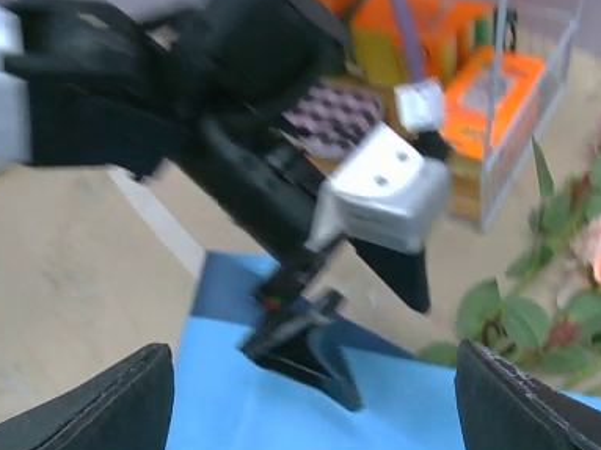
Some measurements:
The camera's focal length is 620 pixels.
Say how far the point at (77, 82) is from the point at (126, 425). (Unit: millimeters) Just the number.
210
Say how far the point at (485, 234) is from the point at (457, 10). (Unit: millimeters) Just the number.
217
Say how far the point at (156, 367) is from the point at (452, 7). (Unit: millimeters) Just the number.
558
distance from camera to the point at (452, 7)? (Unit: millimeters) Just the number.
603
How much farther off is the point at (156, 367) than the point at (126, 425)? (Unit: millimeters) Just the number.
20
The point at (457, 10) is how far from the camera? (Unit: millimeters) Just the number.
598
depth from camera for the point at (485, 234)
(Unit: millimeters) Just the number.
550
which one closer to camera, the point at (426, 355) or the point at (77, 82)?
point at (77, 82)
